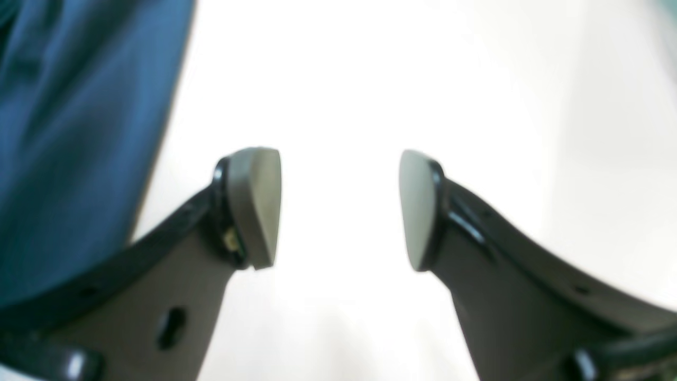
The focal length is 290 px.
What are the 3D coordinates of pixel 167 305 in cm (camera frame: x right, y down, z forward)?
(-3.8, 2.5, 6.4)

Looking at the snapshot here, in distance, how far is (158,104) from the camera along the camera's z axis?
0.220 meters

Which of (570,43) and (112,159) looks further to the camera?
(570,43)

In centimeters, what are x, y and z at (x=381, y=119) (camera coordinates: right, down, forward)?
(3.5, -5.9, 24.0)

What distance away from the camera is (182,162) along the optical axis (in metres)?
0.207

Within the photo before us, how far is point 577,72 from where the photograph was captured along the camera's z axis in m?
0.283

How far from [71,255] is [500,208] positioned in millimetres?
299

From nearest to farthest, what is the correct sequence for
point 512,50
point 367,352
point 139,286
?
point 139,286 → point 367,352 → point 512,50

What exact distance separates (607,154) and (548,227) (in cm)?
9.9

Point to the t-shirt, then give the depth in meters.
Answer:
(79, 133), 0.204 meters

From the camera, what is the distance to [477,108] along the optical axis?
256 millimetres

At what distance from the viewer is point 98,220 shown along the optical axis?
18.7 cm

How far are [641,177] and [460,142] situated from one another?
16.7 centimetres

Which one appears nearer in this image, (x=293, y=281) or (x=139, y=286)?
(x=139, y=286)

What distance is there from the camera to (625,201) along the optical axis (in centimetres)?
24.1

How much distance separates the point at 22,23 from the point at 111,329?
1.032 ft

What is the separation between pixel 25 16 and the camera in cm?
22.5

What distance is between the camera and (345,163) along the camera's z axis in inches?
8.78
